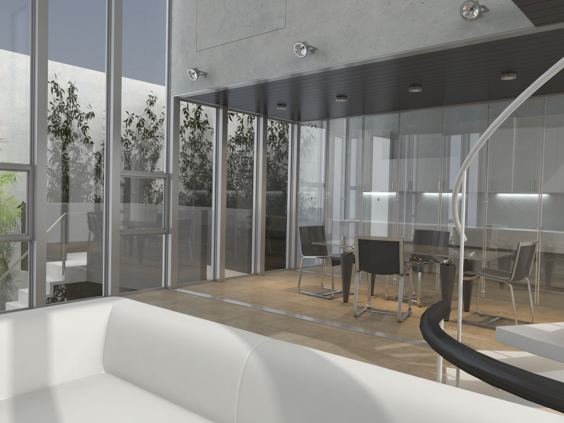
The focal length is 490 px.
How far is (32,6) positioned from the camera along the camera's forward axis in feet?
17.7

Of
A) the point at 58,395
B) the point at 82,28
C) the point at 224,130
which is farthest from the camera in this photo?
the point at 224,130

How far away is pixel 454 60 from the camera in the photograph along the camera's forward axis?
4.78 m

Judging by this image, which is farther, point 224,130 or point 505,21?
point 224,130

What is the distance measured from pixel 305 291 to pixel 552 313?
122 inches

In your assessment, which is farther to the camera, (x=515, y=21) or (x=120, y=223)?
(x=120, y=223)

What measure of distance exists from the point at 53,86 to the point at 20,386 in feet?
13.9

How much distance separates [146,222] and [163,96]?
1748mm

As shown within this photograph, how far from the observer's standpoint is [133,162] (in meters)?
6.43

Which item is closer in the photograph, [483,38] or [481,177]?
[483,38]

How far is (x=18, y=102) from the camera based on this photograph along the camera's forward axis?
5.32m

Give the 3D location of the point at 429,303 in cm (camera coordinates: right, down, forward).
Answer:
(189, 117, 624)

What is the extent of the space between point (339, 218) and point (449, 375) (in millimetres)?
5756

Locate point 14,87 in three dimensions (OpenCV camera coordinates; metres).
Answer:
(-2.90, -1.34, 5.29)

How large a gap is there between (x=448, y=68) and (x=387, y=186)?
2.86 metres

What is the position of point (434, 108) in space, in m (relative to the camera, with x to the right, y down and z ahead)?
(2.24, -1.52, 7.17)

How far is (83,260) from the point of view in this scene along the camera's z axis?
5.96 m

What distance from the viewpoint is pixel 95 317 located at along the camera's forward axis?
8.64 ft

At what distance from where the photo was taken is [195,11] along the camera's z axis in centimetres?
643

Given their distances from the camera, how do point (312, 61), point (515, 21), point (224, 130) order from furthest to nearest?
point (224, 130)
point (312, 61)
point (515, 21)

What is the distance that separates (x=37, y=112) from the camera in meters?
5.37

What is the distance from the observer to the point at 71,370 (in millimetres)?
2484

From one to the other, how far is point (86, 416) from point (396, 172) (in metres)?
6.27
